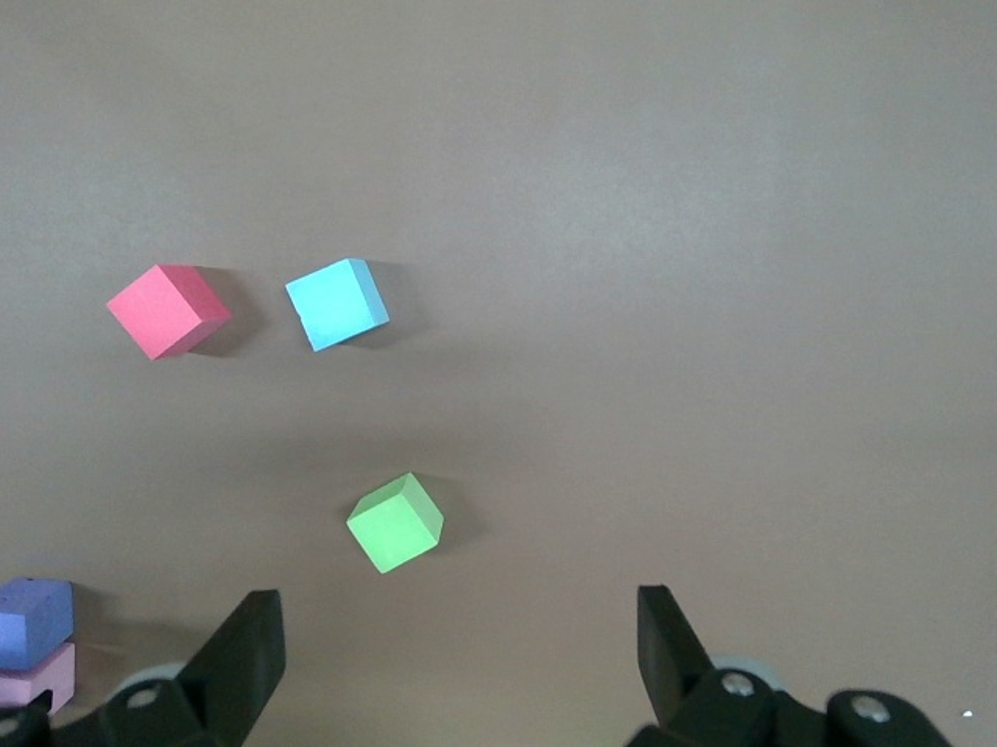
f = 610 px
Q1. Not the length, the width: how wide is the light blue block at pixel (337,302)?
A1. 0.068 meters.

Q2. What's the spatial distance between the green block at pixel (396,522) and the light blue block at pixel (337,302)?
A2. 0.197 meters.

